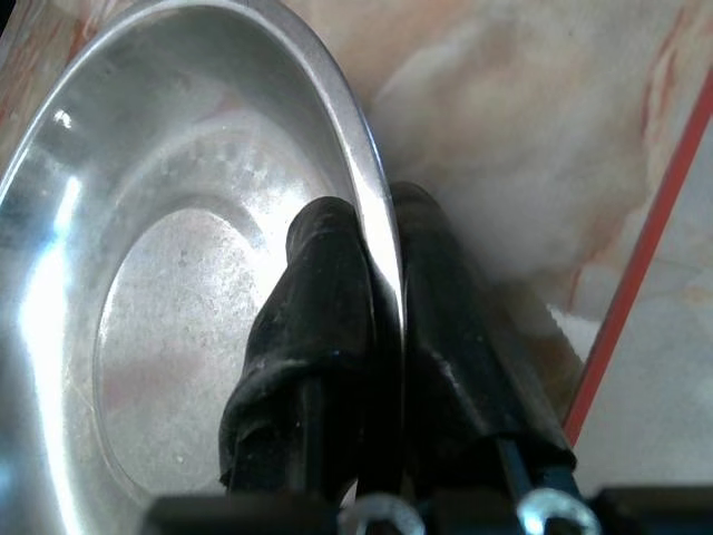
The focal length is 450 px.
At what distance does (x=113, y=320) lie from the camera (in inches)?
6.60

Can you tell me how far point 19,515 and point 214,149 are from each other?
14.0 centimetres

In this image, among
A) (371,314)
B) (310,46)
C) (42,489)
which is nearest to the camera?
(371,314)

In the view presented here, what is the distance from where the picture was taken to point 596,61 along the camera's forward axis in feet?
0.315

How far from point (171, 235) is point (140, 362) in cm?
4.4

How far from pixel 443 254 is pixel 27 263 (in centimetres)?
18.1

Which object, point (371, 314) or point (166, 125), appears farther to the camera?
point (166, 125)

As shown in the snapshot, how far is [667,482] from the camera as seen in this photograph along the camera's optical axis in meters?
0.091

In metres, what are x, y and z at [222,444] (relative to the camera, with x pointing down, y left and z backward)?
(0.027, 0.019, -0.065)

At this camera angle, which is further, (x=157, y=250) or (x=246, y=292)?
(x=157, y=250)

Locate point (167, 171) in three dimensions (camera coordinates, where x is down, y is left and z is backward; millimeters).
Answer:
(-32, 67, -161)

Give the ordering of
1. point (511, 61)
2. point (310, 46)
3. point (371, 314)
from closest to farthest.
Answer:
point (371, 314) < point (310, 46) < point (511, 61)

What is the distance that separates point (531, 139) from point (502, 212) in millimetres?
18

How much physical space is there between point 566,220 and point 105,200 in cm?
16.6

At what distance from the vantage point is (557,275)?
90 mm

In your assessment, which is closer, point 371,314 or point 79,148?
point 371,314

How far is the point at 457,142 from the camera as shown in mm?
113

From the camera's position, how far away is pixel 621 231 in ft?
0.284

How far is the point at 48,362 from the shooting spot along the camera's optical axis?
17.5 centimetres

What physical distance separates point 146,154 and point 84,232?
0.143 ft

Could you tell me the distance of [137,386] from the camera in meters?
0.150

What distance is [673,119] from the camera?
85mm

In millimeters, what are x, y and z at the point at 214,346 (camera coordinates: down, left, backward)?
(25, 41, -130)
